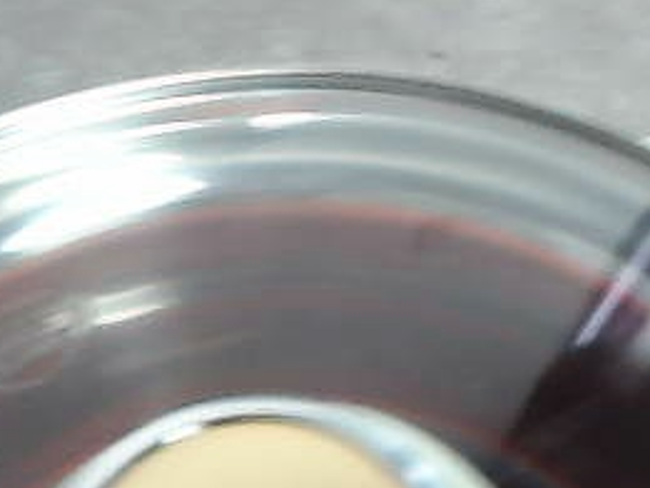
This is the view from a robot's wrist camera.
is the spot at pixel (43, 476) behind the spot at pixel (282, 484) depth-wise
Yes
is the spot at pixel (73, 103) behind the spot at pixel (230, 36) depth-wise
No
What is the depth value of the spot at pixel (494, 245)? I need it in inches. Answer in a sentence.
The spot at pixel (494, 245) sits about 8.5 inches away.
